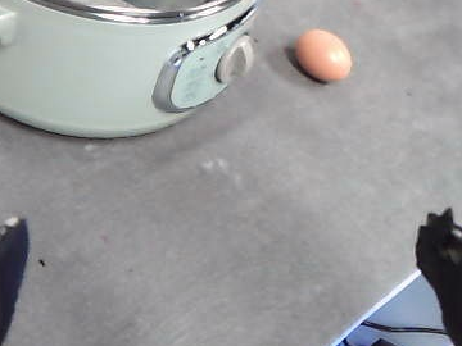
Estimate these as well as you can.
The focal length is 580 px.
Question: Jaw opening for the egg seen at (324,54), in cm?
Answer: 5.6

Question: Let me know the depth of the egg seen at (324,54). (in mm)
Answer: 546

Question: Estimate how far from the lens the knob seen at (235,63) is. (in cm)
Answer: 42.3

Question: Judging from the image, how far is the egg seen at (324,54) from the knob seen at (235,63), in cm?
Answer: 15.1

